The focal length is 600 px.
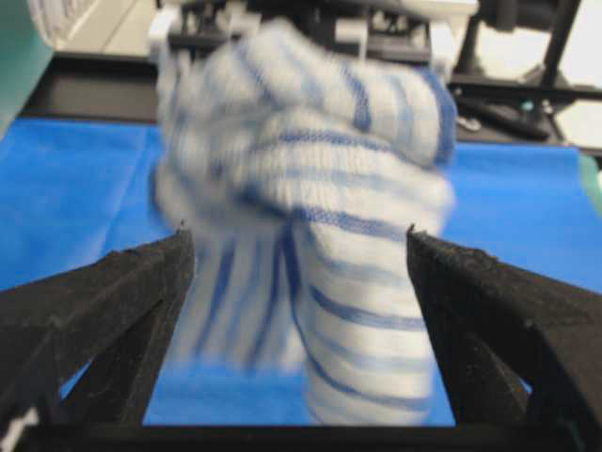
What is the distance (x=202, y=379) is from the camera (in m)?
0.449

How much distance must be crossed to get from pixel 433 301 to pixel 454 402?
0.082 feet

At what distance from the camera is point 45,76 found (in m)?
0.868

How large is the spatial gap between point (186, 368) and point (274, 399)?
72 millimetres

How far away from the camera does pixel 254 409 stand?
1.414ft

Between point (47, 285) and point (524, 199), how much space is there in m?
0.630

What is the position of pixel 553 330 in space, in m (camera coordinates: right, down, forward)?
(0.040, 0.017, 0.090)

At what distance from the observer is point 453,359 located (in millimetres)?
132

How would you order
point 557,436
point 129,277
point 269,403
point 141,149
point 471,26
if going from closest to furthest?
point 557,436 < point 129,277 < point 269,403 < point 141,149 < point 471,26

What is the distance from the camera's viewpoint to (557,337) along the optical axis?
0.089 meters

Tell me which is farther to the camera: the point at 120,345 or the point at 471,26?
the point at 471,26

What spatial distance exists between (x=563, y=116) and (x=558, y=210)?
0.242m

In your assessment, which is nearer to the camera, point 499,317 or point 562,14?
point 499,317

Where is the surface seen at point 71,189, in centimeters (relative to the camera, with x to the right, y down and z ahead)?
(-23.6, -3.5, 64.8)

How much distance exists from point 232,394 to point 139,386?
0.323m

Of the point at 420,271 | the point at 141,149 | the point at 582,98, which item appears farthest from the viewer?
the point at 582,98

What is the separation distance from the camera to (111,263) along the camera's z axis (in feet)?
0.428

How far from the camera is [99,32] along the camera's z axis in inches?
107.84

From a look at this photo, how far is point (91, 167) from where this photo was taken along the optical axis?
2.250ft

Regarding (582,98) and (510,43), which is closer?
(582,98)

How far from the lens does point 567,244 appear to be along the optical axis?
1.979 ft

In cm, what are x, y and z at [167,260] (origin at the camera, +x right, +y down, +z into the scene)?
(-2.9, 0.9, 14.3)

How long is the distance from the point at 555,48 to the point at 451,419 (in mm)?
592
